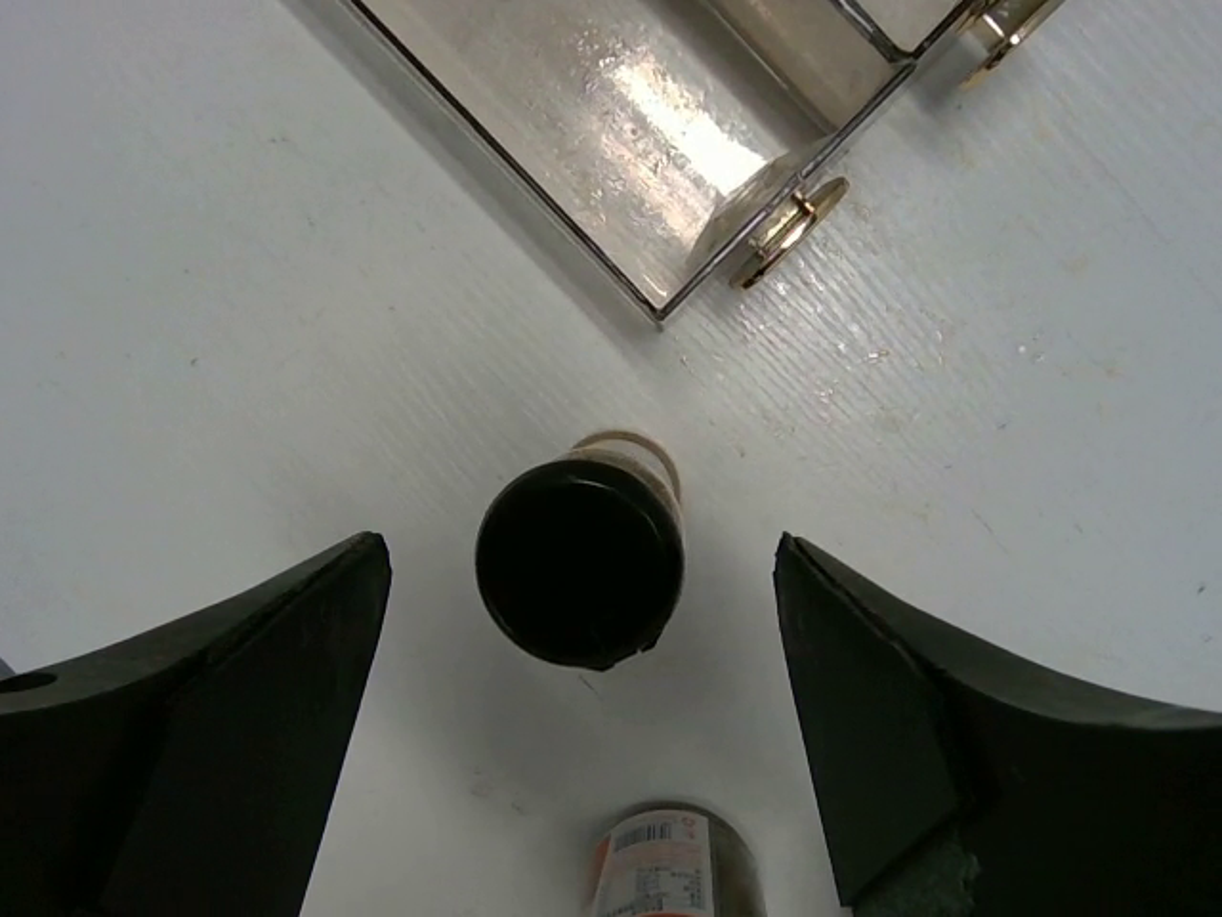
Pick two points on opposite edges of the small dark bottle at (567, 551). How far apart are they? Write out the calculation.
Physical span ≈ 3.9 cm
Edge pixels: (476, 551), (682, 551)
Span in the image = 682 - 476 = 206 px
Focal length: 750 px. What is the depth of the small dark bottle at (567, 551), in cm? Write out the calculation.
Depth = focal length · physical span / span in the image = 750 · 3.9 / 206 = 14.2 cm
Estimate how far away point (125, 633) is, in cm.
26.4
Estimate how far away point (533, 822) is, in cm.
26.1
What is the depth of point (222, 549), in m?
0.258
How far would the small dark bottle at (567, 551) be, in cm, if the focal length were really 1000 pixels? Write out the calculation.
Depth = focal length · physical span / span in the image = 1000 · 3.9 / 206 = 18.9 cm
